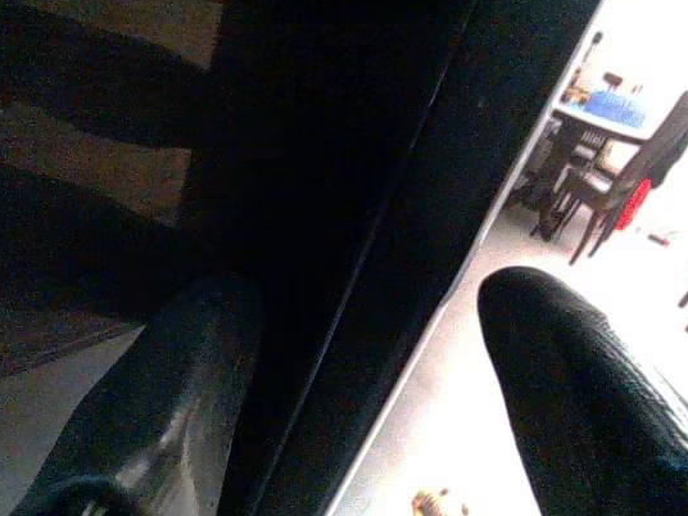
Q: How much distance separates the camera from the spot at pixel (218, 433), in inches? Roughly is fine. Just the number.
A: 3
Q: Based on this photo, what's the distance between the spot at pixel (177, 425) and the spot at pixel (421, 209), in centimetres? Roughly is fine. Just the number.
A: 6
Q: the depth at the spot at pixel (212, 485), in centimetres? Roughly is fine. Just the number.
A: 7
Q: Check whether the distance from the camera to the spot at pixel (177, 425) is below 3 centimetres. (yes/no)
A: no
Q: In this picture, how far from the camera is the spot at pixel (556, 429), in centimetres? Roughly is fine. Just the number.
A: 7
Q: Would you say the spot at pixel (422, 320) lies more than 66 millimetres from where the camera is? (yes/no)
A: yes
